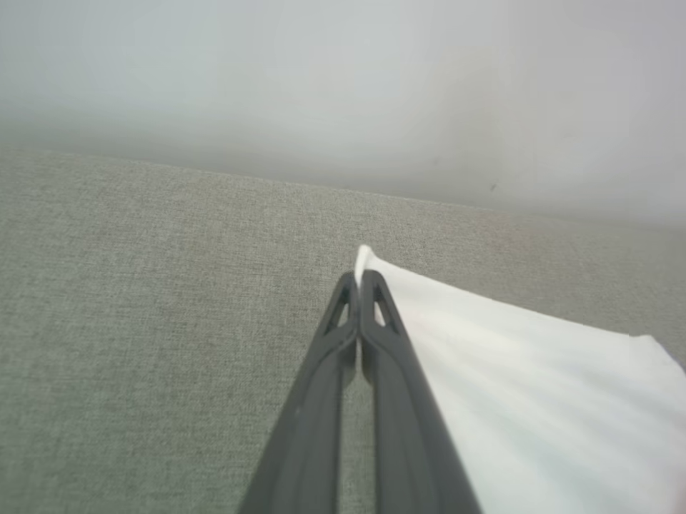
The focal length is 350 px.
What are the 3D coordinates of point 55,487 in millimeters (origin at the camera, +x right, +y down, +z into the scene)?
(-97, 78, 112)

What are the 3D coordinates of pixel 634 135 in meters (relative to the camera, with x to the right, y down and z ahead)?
(0.324, -0.136, 0.369)

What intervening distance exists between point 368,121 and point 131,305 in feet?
0.871

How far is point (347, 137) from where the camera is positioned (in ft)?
1.151

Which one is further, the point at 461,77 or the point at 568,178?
the point at 568,178

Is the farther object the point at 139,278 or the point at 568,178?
the point at 568,178

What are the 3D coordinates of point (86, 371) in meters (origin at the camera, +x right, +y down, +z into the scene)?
(-0.100, 0.045, 0.134)

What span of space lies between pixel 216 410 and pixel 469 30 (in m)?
0.316

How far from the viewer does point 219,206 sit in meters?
0.201

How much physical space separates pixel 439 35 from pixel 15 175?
298 millimetres

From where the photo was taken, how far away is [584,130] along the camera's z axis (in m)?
0.362

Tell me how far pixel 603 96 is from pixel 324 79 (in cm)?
27.1

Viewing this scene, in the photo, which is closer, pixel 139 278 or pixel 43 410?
pixel 43 410

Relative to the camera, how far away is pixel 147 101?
0.305 m

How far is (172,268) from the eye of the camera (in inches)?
6.67

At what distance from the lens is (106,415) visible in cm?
12.7

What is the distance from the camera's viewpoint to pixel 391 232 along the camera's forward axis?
8.71 inches

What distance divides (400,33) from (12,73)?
30.9 centimetres

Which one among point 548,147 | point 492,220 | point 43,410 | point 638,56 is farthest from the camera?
point 548,147

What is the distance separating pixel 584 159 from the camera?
39.6 cm

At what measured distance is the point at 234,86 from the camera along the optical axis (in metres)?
0.299

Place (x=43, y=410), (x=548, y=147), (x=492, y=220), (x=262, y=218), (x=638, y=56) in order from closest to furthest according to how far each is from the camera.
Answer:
1. (x=43, y=410)
2. (x=262, y=218)
3. (x=492, y=220)
4. (x=638, y=56)
5. (x=548, y=147)

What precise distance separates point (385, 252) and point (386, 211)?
0.118 ft
